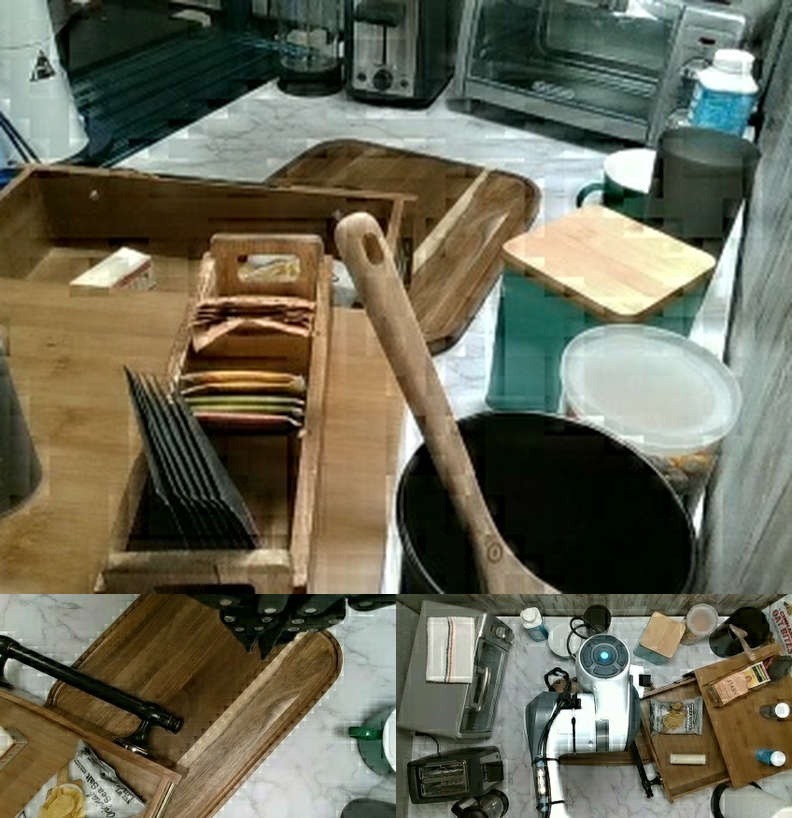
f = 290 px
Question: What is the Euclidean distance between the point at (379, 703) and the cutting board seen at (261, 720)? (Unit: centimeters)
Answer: 17.8 cm.

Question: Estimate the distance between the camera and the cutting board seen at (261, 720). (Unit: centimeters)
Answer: 42.6 cm.

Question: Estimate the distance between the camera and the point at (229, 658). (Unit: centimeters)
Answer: 44.4 cm.

